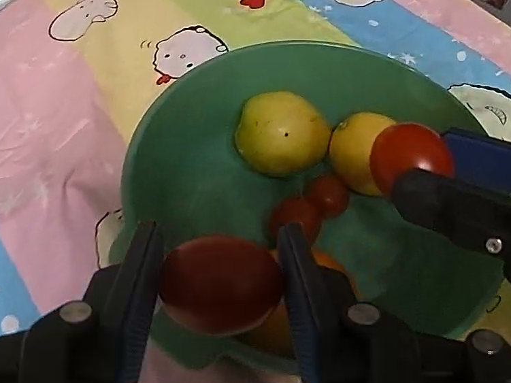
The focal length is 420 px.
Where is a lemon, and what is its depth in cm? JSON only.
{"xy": [354, 147], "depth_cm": 25.2}
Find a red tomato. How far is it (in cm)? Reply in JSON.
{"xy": [411, 154], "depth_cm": 13.5}
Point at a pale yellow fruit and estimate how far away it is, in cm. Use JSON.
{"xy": [282, 134], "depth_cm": 25.1}
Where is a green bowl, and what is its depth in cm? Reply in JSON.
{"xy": [184, 161], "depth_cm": 25.8}
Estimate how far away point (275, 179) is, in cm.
28.2
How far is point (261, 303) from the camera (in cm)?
9.9
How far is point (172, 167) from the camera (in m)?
0.246
